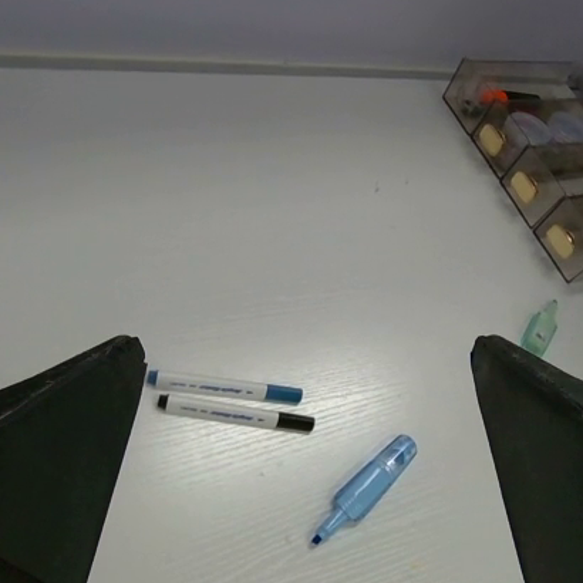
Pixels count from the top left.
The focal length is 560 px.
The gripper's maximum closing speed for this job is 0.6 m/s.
### What forward advance puts the fingertips level with the black-capped pen located at 236,413?
11.2 cm

### lateral offset of the black-capped pen located at 236,413 from the gripper fingers?
6.4 cm to the left

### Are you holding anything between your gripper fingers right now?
No, my gripper fingers are apart and not holding anything.

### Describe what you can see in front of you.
I see a white tabletop with two white-bodied markers lying side by side, one with a blue cap and one with a black cap, and a light blue highlighter near them. A small green translucent item lies to the right, and a smoky see-through organizer with pale knobs sits in the upper right corner. My two dark gripper fingers show at the left and right edges.

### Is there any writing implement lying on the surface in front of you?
Yes, there are pens or markers lying on the surface.

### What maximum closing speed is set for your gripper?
My gripper's maximum closing speed is set to 0.6 m/s.

